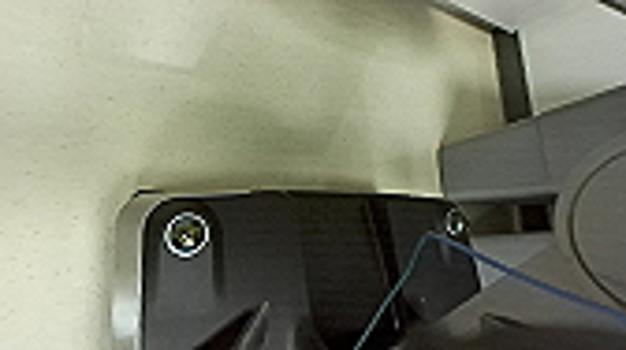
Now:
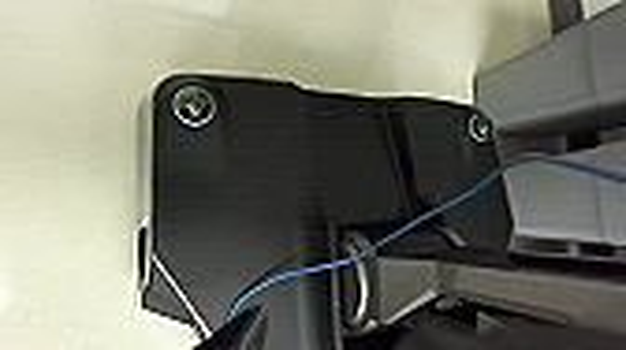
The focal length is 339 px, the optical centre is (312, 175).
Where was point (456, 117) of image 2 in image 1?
[434, 211]
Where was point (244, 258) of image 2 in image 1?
out of view
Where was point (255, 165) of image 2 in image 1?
[248, 292]
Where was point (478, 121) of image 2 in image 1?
[455, 215]
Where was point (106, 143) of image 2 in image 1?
[71, 240]
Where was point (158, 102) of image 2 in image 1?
[149, 235]
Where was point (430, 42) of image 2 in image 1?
[399, 117]
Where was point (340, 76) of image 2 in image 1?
[318, 153]
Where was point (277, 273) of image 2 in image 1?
out of view
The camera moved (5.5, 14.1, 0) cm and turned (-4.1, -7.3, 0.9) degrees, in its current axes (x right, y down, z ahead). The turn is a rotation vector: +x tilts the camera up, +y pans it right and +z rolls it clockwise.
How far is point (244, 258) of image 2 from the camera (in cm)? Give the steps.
Same point in image 1: out of view, so can't triangulate
Depth ≈ 43.9 cm
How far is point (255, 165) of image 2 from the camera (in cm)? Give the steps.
Same point in image 1: (248, 292)
Lens distortion: small
Corrected for the turn = (248, 292) rotated by (4.1, 7.3, -0.9) degrees = (294, 265)
Shift in y = 265 − 165 = 100 px
Pixels from centre = 265 − 175 = 90 px
Depth = (focal length × move down − pixels from centre × move ahead) / shift = (339 × 14.1 − 90 × 0) / 100 = (4779.9 − 0) / 100 = 4779.9 / 100 = 47.8 cm
